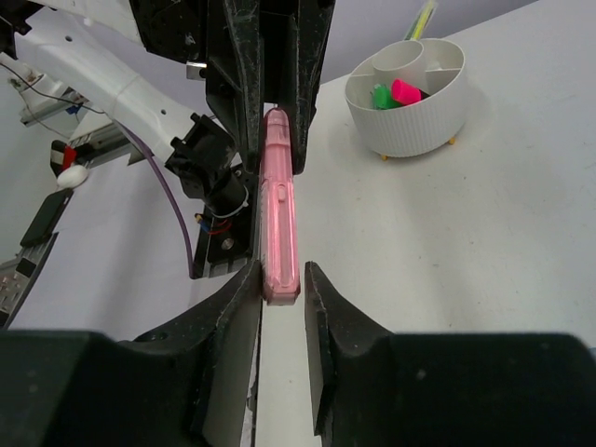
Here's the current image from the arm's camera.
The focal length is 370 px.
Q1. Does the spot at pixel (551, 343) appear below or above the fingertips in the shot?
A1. The spot at pixel (551, 343) appears below the fingertips in the shot.

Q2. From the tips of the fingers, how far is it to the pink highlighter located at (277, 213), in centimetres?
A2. Around 2.5 centimetres, I'd say.

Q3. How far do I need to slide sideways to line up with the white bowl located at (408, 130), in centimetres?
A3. For the white bowl located at (408, 130): 13.6 centimetres right.

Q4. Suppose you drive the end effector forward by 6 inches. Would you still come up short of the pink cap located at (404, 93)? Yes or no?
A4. Yes.

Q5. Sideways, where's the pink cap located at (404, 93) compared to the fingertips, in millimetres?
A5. 122 millimetres right.

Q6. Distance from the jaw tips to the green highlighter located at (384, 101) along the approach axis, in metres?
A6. Approximately 0.295 metres.

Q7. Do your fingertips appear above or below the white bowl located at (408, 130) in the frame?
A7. In the frame, the fingertips are below the white bowl located at (408, 130).

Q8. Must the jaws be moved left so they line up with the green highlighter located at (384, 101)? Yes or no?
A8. No.

